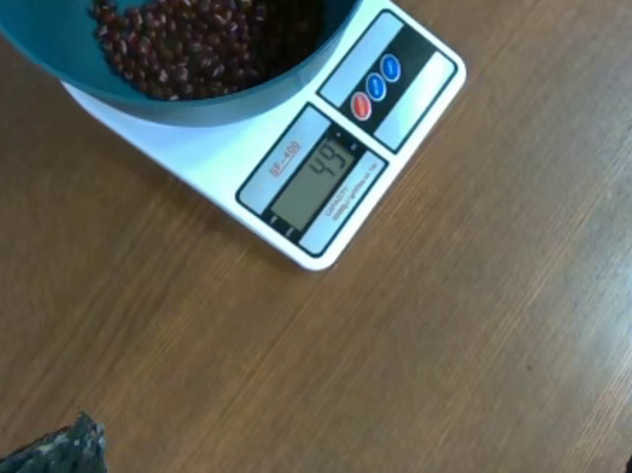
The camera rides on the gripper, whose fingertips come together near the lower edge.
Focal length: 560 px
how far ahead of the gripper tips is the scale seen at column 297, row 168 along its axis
around 22.3 centimetres
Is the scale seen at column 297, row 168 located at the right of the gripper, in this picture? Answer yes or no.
no
